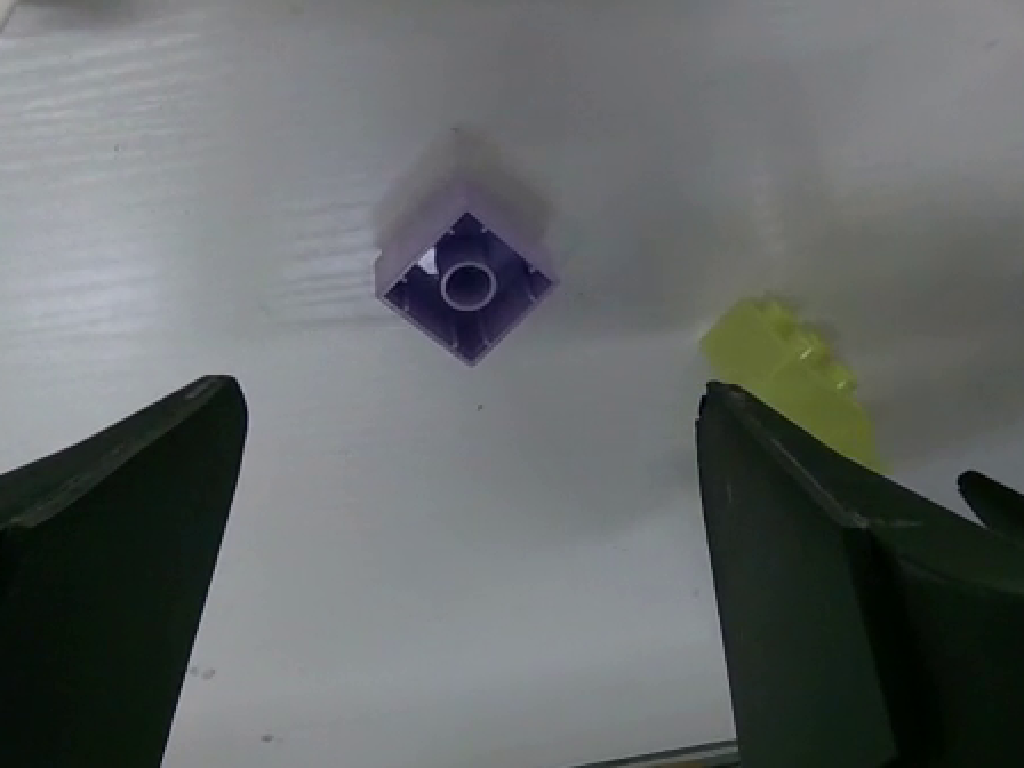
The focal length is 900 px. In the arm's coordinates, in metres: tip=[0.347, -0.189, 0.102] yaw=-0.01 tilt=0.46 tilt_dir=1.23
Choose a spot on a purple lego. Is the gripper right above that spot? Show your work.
Purple lego: pixel (469, 270)
Spot straight below the gripper: (421, 246)
Offset right in the image ~ 0.011 m
Offset up in the image ~ -0.007 m
Image right, in the arm's axes = (cos(yaw), sin(yaw)) = (cos(-0.01), sin(-0.01)) = (1.000, -0.010)
Image up, in the arm's axes = (-sin(yaw), cos(yaw)) = (0.010, 1.000)
Move = offset right * image right + offset up * image up = 0.011 * (1.000, -0.010) + (-0.007) * (0.010, 1.000) = (0.011, -0.007) m
Goal = tip + move = (0.347, -0.189) + (0.011, -0.007) = (0.358, -0.196) m
Length of the move = sqrt(0.011**2 + (-0.007)**2) = 0.013 m
Lined up (within 0.02 m)? 0.013 < 0.02, so yes
